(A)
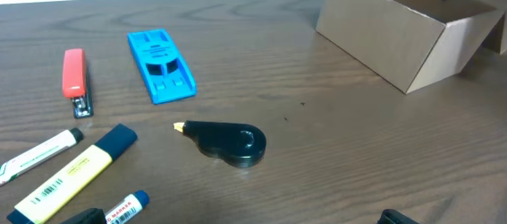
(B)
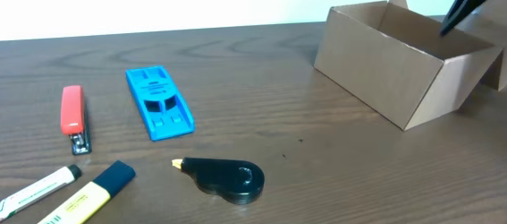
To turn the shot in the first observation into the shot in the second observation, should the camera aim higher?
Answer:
yes
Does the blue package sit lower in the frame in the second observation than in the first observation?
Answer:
yes
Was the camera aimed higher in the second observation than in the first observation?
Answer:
yes
